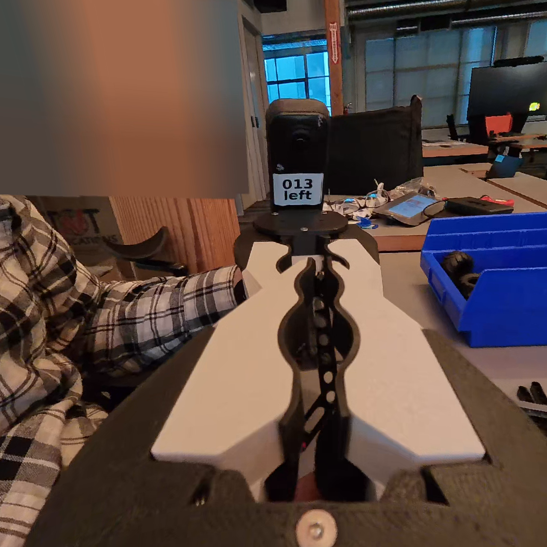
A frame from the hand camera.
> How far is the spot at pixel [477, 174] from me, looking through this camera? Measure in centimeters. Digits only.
138.5
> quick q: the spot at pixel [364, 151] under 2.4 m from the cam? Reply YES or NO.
YES
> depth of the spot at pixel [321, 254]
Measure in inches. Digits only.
10.0
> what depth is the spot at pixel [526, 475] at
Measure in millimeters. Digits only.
53
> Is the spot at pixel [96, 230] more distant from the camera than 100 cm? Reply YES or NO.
YES
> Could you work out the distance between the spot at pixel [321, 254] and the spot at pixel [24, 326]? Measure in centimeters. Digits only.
19.9
